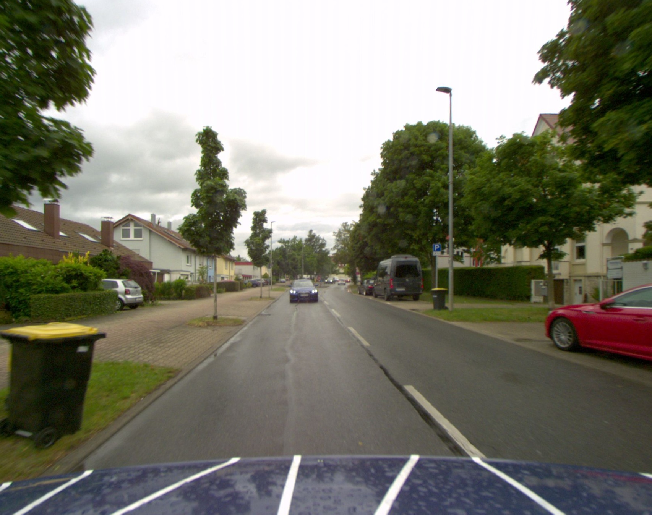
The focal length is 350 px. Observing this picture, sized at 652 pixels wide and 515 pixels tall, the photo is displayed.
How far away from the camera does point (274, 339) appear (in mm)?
9457

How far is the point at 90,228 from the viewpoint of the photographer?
1120 inches

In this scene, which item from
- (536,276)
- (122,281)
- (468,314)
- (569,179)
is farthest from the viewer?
(536,276)

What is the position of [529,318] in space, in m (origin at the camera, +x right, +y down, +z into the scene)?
(7.29, 2.23, 13.20)

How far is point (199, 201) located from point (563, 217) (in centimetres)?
1178

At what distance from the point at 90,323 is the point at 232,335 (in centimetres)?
539

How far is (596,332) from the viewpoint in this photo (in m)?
6.29

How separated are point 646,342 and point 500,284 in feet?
65.1

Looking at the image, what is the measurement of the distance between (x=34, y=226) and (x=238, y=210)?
55.7 feet

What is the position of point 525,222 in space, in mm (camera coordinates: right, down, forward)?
(6700, -1135, 12636)

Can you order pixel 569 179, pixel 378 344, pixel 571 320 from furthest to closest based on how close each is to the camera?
pixel 569 179
pixel 378 344
pixel 571 320

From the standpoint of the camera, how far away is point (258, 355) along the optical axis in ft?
24.4

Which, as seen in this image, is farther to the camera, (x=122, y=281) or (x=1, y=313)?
(x=122, y=281)

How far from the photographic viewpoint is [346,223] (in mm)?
70114

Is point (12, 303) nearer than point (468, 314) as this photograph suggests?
Yes

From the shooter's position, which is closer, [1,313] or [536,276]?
[1,313]

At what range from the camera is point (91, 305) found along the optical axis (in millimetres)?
11526

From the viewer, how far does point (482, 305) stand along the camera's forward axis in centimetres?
1968

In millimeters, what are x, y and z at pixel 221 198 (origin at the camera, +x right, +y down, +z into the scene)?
(-3364, -1833, 10803)

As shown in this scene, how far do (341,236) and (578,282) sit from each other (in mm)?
42670

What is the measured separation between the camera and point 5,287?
406 inches

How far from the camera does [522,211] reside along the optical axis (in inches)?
490

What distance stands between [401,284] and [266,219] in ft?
36.2
